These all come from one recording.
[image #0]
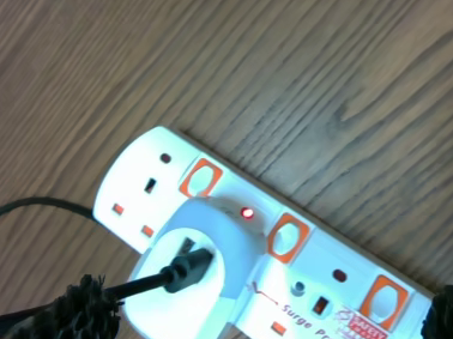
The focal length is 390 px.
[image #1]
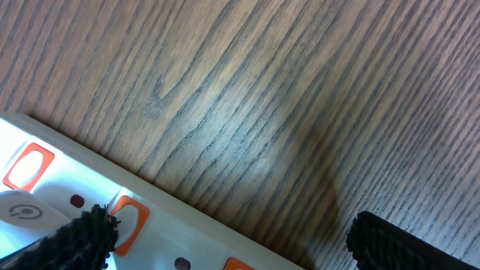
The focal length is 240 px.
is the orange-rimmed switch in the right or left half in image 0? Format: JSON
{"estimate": "right"}
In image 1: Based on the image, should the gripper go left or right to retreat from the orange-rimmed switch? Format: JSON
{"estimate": "right"}
